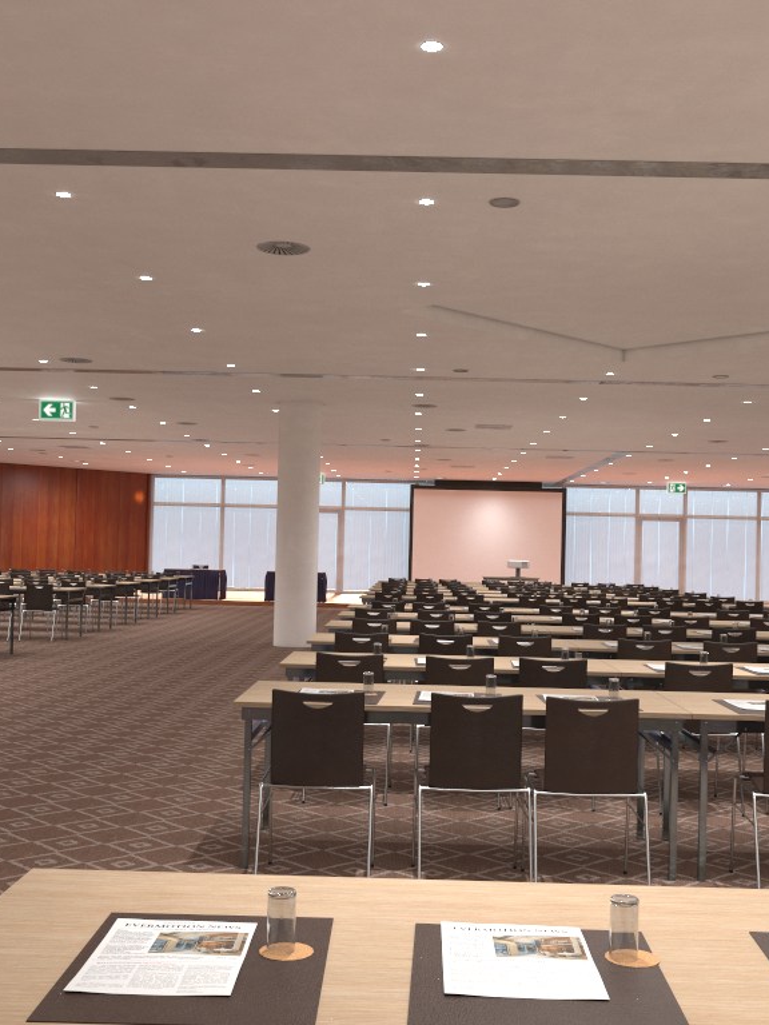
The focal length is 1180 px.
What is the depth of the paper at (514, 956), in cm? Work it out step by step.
Edges: (441, 959), (596, 965)
Actual size ≈ 29.2 cm
Size in the image = √((596 − 441)² + (965 − 959)²) = 155 px
Depth = focal length × actual size / size in the image = 1180 × 29.2 / 155 = 222.3 cm
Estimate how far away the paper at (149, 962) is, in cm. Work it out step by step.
Edges: (65, 988), (256, 923)
Actual size ≈ 37.6 cm
Size in the image = √((256 − 65)² + (988 − 923)²) = 202 px
Depth = focal length × actual size / size in the image = 1180 × 37.6 / 202 = 219.6 cm
